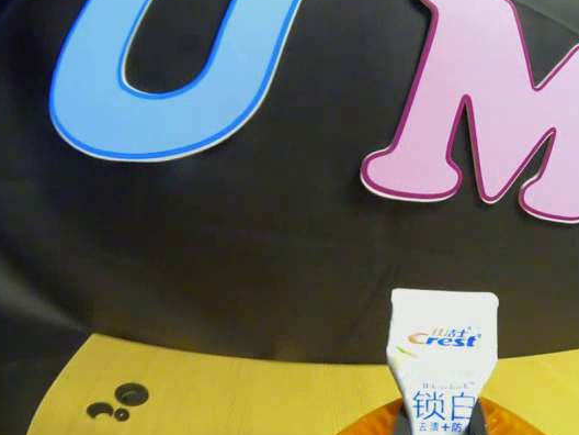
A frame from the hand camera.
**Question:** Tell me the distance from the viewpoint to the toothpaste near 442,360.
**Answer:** approx. 11.1 cm

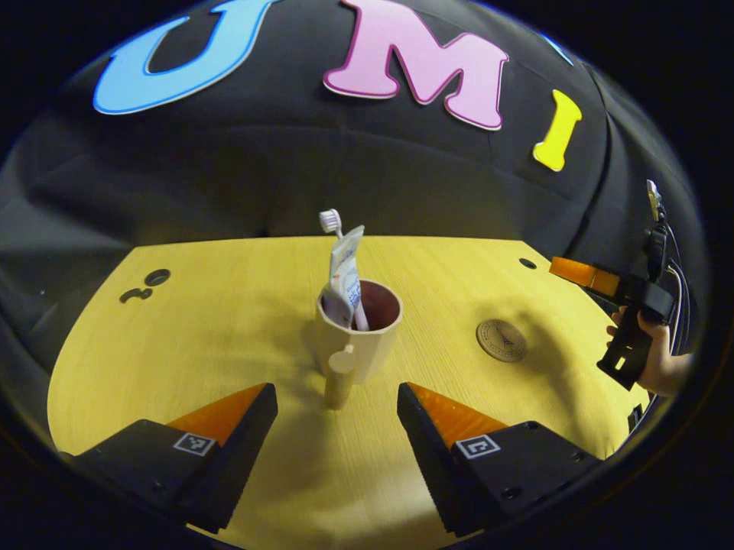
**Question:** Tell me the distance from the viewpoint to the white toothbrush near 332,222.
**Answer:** approx. 20.0 cm

